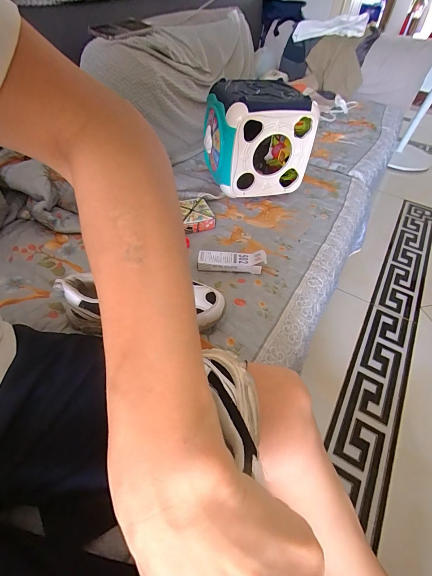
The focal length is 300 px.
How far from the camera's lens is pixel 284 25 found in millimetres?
1130

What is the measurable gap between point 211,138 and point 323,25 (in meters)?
0.768

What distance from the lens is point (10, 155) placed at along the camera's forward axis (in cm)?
65.8

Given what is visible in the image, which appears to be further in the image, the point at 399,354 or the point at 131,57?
the point at 399,354

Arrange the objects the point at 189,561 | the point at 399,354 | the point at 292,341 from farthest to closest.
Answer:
the point at 399,354 → the point at 292,341 → the point at 189,561

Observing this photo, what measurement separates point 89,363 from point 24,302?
0.240 metres

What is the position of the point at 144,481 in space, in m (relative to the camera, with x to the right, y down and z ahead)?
(-0.029, 0.079, 0.122)

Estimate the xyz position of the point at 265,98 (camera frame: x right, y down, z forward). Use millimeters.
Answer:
(101, -390, 617)

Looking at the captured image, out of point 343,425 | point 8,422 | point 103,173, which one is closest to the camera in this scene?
point 103,173

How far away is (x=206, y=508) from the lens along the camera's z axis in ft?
0.405

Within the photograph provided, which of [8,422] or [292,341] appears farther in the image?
[292,341]

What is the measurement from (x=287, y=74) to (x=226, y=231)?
0.888 m

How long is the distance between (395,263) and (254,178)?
0.692 m

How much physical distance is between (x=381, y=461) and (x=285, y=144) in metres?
0.773

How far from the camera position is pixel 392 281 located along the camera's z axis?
1.029 meters

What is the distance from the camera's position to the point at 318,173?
2.704 feet

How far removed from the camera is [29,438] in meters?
0.310

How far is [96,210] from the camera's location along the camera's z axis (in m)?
0.166

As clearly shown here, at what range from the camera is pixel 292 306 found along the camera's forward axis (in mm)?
508

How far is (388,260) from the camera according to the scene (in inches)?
42.21

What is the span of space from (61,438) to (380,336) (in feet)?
2.856

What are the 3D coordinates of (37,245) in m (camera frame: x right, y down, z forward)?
(-0.346, -0.083, 0.580)

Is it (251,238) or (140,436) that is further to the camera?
(251,238)
